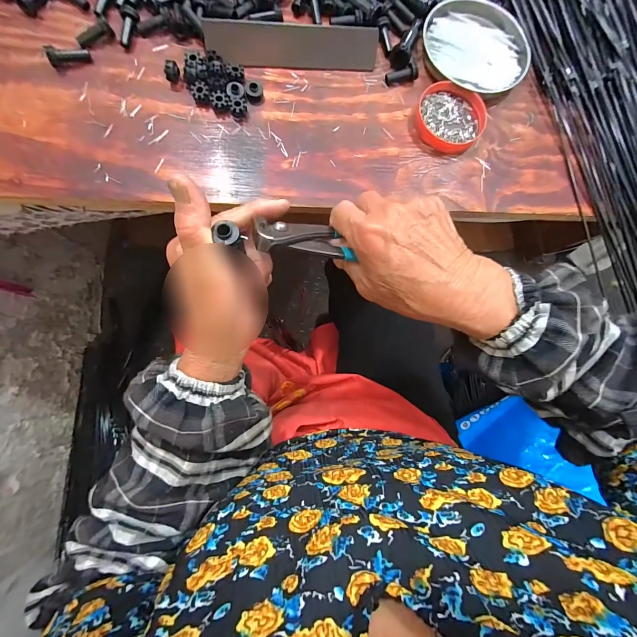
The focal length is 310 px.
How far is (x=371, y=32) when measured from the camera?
0.35m

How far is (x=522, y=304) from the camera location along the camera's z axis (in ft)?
0.68

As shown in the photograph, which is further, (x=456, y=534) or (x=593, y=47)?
(x=593, y=47)

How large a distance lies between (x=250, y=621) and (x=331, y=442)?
15.7 centimetres

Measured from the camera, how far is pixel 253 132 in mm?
344

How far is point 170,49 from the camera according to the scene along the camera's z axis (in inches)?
13.88

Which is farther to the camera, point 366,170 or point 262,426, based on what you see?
point 366,170

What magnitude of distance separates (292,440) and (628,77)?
59.0cm

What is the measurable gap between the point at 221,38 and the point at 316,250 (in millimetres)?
299

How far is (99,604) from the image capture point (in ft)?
0.67

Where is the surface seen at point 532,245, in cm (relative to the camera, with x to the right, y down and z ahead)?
(81.0, -27.7, 114.7)

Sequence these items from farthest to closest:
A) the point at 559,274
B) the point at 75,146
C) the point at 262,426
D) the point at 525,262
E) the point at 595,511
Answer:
the point at 525,262 > the point at 75,146 > the point at 262,426 > the point at 559,274 > the point at 595,511

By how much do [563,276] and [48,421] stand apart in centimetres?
112.1

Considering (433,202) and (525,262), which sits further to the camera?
(525,262)

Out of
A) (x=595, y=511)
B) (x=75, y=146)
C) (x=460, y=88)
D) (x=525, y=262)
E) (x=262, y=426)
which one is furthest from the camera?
(x=525, y=262)

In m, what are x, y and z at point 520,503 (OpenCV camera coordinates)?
(0.128, 0.117, 0.196)

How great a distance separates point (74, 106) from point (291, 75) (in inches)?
9.08

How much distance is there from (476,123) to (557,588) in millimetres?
426

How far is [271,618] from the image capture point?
15.1 cm

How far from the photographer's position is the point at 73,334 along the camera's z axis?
0.94m

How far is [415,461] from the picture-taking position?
0.24 meters

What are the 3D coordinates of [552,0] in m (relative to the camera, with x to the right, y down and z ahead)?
(0.300, -0.407, 0.381)

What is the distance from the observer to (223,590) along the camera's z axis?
0.557 ft
